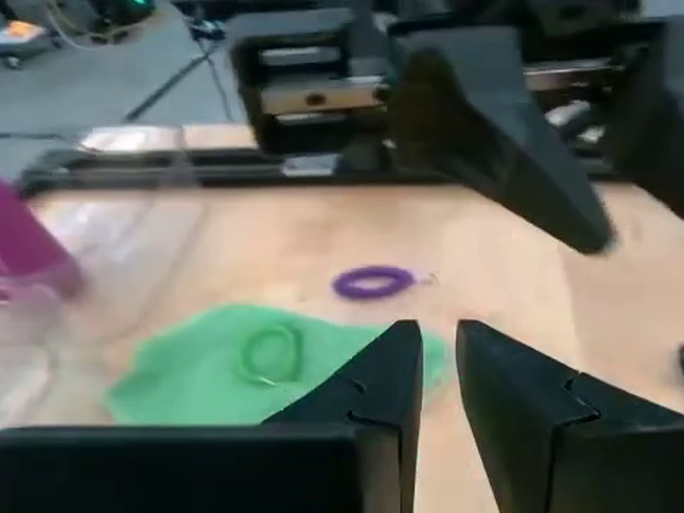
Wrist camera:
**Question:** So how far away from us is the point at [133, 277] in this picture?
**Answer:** 0.440 metres from the camera.

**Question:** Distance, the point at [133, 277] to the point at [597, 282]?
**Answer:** I get 0.409 metres.

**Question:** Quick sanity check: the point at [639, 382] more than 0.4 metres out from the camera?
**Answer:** no

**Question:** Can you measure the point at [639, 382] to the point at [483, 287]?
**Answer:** About 0.132 metres, straight-line.

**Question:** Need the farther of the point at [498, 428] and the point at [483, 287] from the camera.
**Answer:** The point at [483, 287] lies farther out.

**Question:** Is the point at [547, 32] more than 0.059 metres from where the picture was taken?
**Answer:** yes

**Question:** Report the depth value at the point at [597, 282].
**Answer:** The depth is 0.364 metres.

